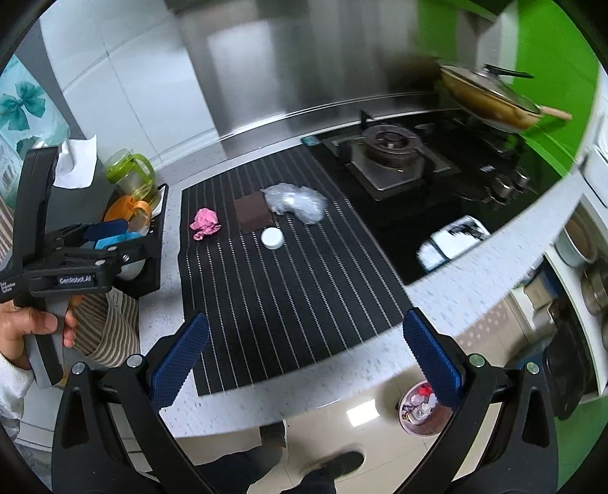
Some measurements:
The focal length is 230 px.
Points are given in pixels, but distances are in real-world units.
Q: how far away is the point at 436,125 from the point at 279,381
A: 684 millimetres
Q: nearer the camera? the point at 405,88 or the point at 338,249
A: the point at 338,249
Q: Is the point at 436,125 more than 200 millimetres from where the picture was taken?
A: yes
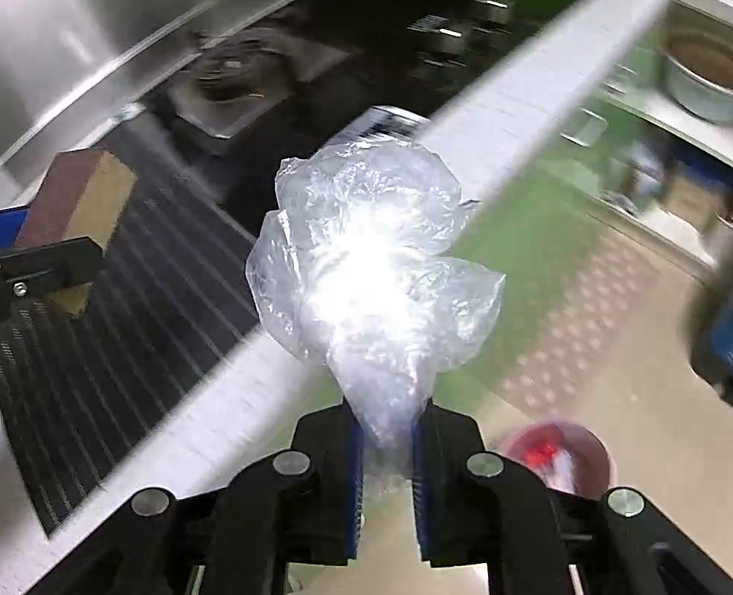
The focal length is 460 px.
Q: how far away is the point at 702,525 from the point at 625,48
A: 1010 millimetres
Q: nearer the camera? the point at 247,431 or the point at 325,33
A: the point at 247,431
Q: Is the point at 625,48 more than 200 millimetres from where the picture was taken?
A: yes
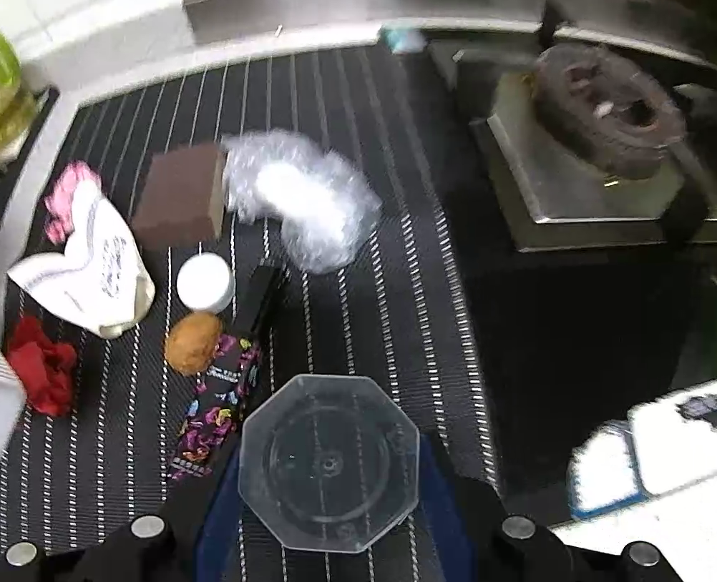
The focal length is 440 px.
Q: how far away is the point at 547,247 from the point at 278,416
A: 191 millimetres
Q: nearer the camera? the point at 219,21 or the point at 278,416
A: the point at 278,416
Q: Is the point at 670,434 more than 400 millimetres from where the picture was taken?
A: no
